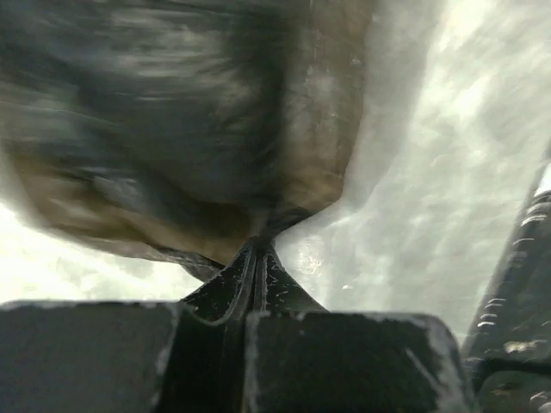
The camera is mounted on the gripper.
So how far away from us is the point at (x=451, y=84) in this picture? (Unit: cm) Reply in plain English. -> The camera sees the point at (x=451, y=84) at a depth of 15 centimeters.
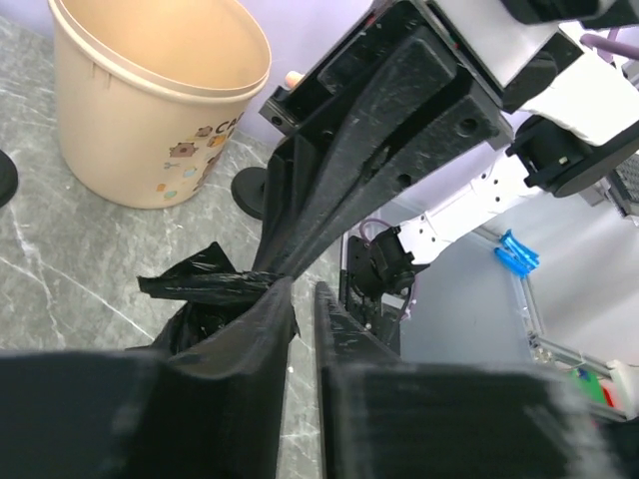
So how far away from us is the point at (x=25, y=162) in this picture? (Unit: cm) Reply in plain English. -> The camera sees the point at (x=25, y=162) at a depth of 51 centimeters.
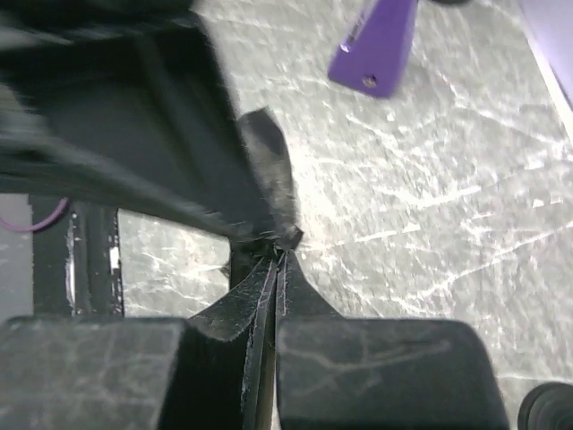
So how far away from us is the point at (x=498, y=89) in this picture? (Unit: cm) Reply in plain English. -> The camera sees the point at (x=498, y=89) at a depth of 57 centimeters.
